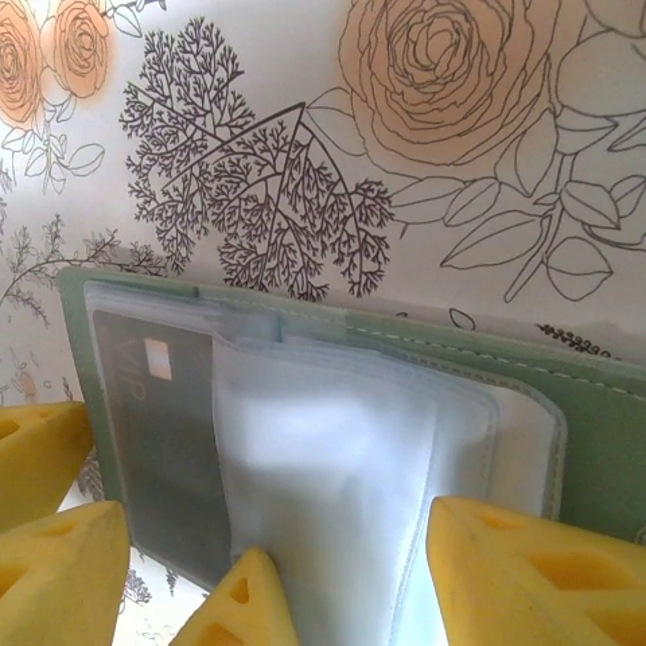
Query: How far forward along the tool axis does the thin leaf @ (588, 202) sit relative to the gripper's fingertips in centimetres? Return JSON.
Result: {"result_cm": 0.8}
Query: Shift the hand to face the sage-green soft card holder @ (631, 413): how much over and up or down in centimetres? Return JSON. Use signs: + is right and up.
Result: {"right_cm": 5.5, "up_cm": 2.5}
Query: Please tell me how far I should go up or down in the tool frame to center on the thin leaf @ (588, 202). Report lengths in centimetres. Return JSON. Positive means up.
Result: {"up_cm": 5.5}
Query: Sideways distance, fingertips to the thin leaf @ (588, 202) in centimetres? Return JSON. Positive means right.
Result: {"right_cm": 4.6}
